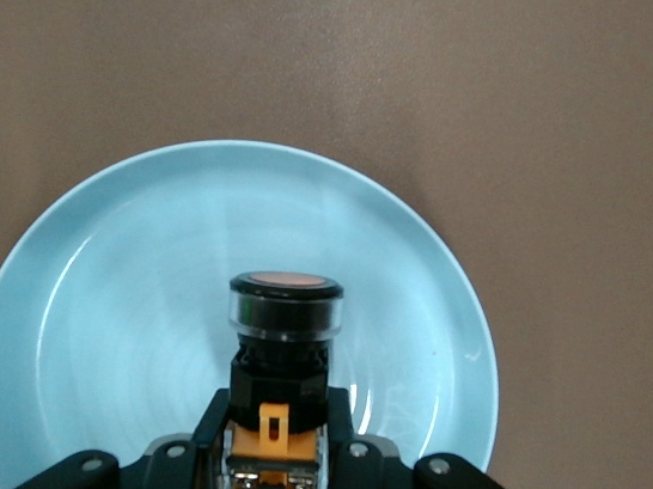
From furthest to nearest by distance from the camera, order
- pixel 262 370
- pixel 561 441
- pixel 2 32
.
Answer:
pixel 561 441 → pixel 2 32 → pixel 262 370

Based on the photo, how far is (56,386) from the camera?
0.172 m

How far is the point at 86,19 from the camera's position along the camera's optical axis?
161 millimetres

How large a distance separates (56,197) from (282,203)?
0.280ft

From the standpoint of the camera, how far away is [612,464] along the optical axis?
7.53 inches

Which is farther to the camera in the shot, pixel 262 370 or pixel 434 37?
pixel 434 37

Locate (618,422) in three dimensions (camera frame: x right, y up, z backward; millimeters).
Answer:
(118, -72, -189)

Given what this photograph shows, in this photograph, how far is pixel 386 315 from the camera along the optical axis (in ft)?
0.565

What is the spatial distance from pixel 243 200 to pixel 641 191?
14.7 centimetres

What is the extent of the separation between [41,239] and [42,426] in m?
0.076

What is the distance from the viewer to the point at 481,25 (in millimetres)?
166

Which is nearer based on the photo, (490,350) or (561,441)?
(490,350)

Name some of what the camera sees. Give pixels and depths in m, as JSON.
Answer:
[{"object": "orange switch", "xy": [285, 311], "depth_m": 0.127}]

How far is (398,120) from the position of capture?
0.556 feet

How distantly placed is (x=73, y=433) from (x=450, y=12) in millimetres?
211

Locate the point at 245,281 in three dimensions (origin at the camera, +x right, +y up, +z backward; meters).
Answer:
(-0.024, -0.011, -0.134)

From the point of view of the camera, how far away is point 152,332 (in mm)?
172

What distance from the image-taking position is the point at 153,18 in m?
0.162
